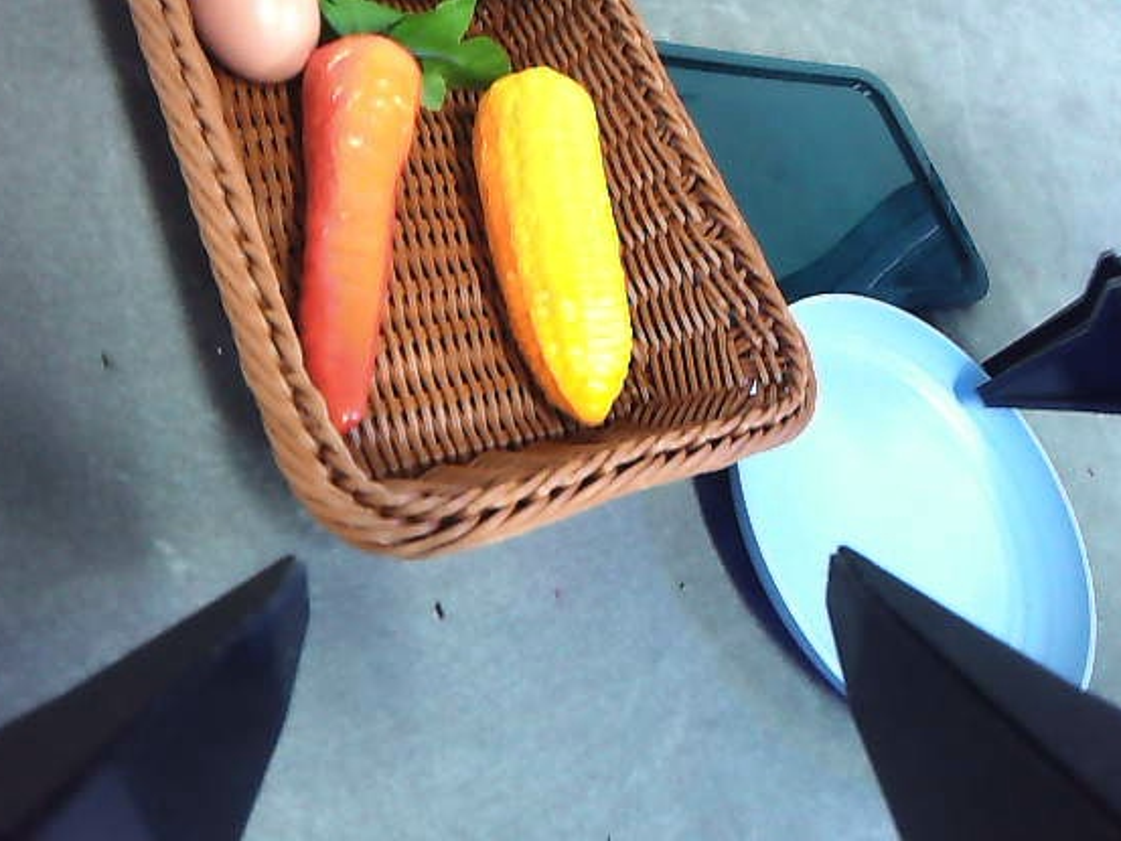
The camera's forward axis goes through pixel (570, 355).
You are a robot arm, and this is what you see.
Estimate the camera-relative 3D coordinates of the corn. Units: centimetres. Axes: x right, y up, z forward. (-0.6, 4.0, 31.4)
Assuming the axes x right, y up, z forward, what is the location of the carrot in centimetres relative to the camera? (-7.0, 9.1, 30.5)
